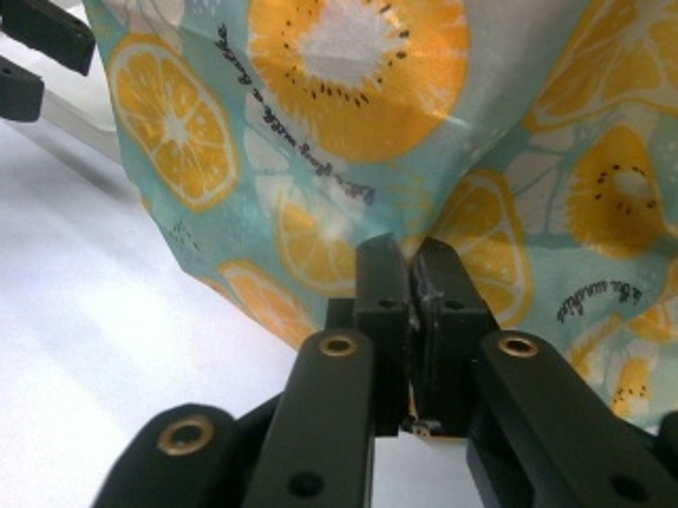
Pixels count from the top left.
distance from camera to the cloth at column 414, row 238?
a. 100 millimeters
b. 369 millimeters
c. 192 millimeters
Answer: a
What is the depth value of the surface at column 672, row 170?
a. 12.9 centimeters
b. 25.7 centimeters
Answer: a
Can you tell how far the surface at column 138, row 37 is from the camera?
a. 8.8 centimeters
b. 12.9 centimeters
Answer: b
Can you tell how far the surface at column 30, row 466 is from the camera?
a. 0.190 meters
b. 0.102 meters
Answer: a
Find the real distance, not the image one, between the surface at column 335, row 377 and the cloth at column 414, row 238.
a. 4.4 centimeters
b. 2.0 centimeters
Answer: a
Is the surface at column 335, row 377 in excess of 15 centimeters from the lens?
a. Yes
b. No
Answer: b
